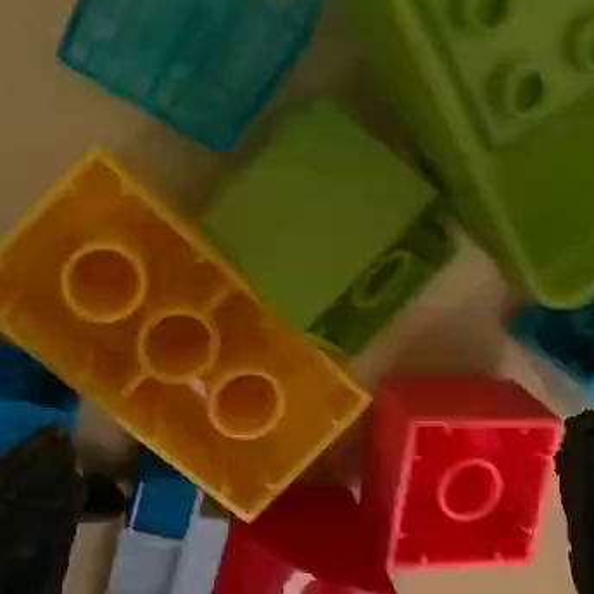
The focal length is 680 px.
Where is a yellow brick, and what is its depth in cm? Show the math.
Location: (166, 332)
Edge pixels: (24, 217), (305, 467)
Apparent size = √((305 − 24)² + (467 − 217)²) = 376 px
Physical size ≈ 6.6 cm
Distance from the camera = focal length × physical size / apparent size = 680 × 6.6 / 376 = 11.9 cm
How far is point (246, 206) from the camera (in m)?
0.120
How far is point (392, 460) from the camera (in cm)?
13.2
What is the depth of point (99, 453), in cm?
13.9
